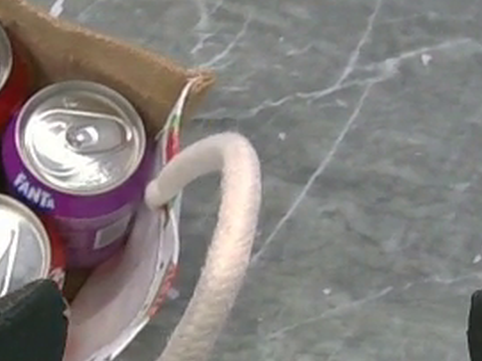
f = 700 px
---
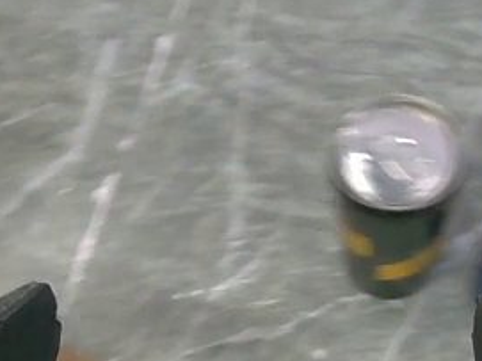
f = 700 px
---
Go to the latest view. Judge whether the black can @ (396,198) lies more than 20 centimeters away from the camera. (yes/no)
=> Yes.
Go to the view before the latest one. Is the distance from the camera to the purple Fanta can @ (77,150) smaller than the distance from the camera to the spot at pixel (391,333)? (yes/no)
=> Yes.
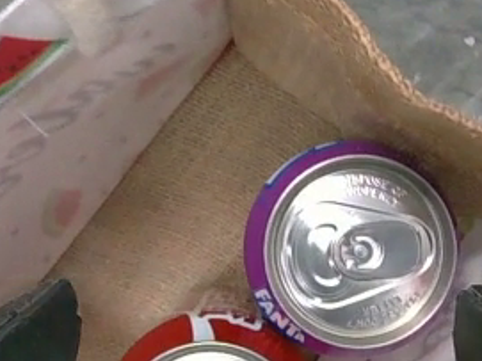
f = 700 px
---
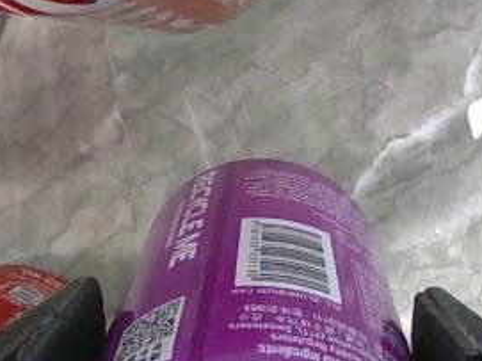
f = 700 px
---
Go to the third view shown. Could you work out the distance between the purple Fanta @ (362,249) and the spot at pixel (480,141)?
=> 4.8 centimeters.
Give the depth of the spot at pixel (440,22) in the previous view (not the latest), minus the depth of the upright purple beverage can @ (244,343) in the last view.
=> 21.5 centimeters.
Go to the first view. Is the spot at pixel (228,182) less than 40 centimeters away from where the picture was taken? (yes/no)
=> Yes.
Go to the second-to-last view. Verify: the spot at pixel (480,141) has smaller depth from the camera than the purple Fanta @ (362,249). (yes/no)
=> Yes.
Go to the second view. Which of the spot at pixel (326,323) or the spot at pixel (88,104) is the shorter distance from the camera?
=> The spot at pixel (326,323).
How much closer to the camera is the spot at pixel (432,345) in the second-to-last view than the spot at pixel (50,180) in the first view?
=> 8.8 centimeters.
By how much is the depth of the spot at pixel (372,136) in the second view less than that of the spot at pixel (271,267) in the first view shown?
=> 14.2 centimeters.
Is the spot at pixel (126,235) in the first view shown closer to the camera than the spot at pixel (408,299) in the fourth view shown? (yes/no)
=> No.
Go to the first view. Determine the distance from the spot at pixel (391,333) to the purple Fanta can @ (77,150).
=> 24.1 centimeters.
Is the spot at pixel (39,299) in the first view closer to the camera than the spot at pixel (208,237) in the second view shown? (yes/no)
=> Yes.
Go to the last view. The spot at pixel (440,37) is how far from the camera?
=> 19.4 centimeters.
